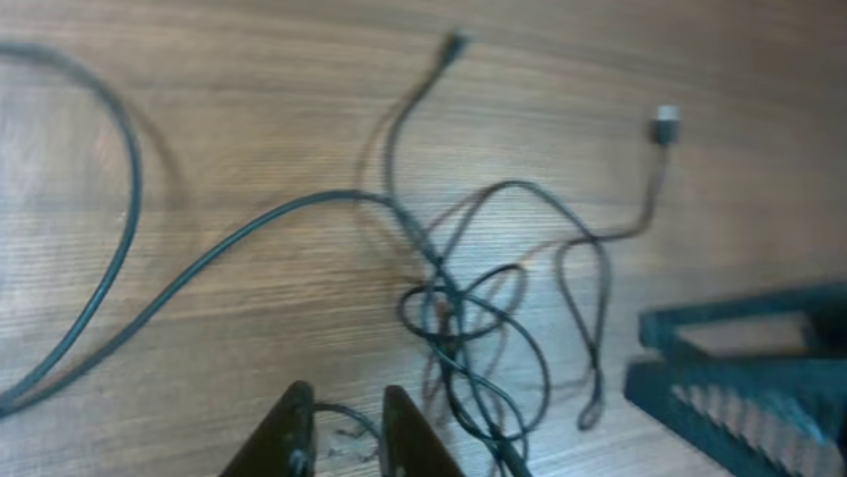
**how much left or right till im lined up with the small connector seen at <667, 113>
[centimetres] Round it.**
24 right

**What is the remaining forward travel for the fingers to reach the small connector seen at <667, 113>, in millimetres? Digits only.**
324

